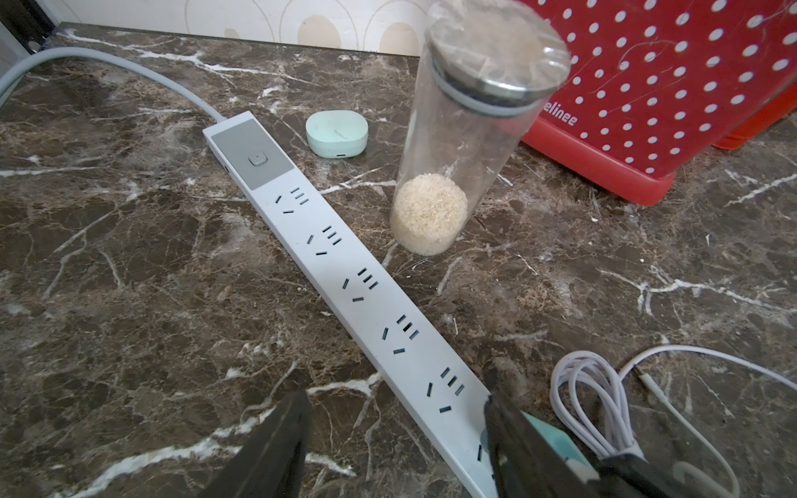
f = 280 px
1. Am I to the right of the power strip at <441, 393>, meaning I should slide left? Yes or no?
No.
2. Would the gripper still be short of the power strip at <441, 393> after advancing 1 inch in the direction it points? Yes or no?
Yes.
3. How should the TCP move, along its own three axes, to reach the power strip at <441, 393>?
2.9 cm right, 6.6 cm down, 5.5 cm forward.
